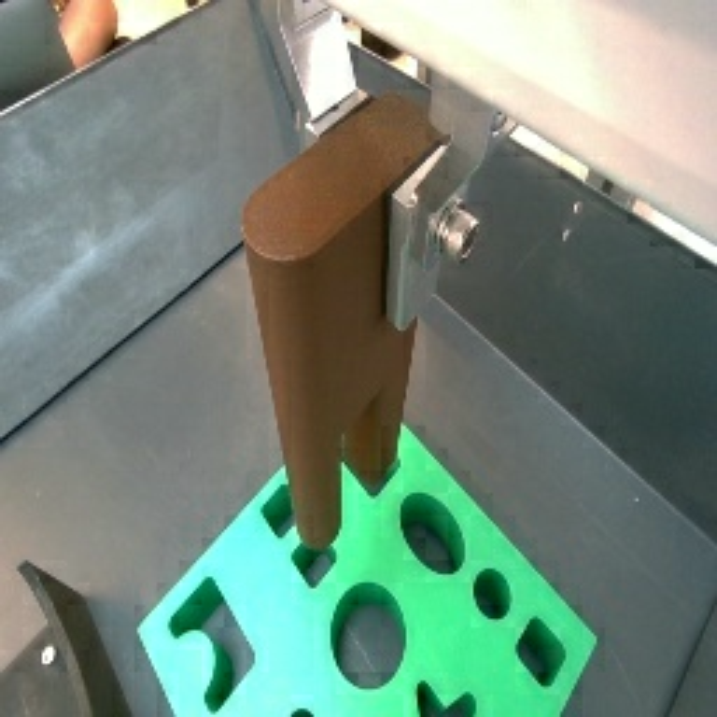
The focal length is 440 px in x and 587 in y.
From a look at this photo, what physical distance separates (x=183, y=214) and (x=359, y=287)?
0.443 meters

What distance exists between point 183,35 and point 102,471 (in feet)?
1.125

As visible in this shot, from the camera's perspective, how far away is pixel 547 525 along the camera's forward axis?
38.1cm

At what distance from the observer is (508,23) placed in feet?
0.230

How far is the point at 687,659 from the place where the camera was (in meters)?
0.331

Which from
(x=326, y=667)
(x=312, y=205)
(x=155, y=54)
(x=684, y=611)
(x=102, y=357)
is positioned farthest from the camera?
(x=102, y=357)

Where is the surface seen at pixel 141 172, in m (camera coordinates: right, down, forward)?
(-0.222, -0.148, 0.461)

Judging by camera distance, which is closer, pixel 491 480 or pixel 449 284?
pixel 491 480

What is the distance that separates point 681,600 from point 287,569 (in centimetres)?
31.7

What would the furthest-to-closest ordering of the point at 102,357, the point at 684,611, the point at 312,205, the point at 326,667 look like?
the point at 102,357 → the point at 684,611 → the point at 326,667 → the point at 312,205

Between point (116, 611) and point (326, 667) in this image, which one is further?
point (116, 611)

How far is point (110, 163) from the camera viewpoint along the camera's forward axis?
0.438 meters

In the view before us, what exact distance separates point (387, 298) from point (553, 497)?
33.1cm

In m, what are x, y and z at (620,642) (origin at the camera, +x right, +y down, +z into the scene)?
(0.211, 0.167, 0.338)

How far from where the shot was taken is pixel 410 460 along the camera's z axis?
36.3 cm

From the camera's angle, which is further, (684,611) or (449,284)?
(449,284)

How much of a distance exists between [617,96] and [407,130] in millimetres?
63

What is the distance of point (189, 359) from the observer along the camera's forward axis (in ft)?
1.583

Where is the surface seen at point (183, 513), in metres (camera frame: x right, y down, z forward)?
(-0.155, 0.108, 0.403)

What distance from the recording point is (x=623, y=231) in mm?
343

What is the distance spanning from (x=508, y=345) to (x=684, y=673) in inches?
9.59

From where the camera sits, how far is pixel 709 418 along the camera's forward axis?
1.109 ft

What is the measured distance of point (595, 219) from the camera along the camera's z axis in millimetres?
355
